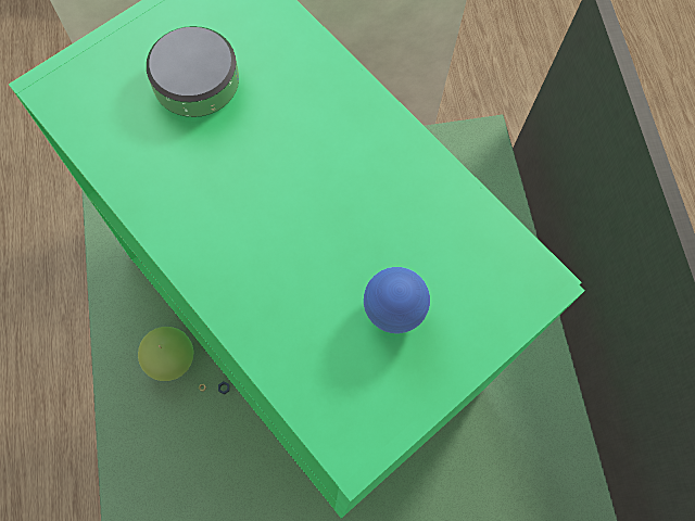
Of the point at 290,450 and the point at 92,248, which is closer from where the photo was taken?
the point at 290,450

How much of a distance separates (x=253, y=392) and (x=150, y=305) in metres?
0.357

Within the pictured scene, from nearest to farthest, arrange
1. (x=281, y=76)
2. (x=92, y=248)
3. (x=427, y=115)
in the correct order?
(x=281, y=76)
(x=92, y=248)
(x=427, y=115)

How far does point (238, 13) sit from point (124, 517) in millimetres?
699

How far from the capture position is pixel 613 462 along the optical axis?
3.916ft

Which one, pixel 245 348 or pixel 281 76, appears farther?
pixel 281 76

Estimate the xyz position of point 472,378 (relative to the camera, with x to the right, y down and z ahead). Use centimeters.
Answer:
(10.8, 10.1, 64.9)

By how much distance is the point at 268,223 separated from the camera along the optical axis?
69.5 cm

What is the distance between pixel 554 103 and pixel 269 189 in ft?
2.186

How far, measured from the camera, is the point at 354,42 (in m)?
1.502

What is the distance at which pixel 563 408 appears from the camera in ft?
3.669

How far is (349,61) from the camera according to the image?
29.87 inches

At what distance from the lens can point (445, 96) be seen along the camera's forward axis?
7.394ft

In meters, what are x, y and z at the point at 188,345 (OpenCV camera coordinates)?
(-0.228, 0.122, 1.085)

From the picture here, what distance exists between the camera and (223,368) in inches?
43.81

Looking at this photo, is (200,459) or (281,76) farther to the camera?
(200,459)

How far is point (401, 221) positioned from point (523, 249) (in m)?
0.115

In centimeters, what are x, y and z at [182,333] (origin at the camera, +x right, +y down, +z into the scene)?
(-23.8, 10.6, 109.2)

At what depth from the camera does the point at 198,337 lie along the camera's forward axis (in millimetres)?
1129

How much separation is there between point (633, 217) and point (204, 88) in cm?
59.8

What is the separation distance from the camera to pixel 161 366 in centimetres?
106.0

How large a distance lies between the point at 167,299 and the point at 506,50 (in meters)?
1.560

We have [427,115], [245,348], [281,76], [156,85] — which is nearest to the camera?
[245,348]
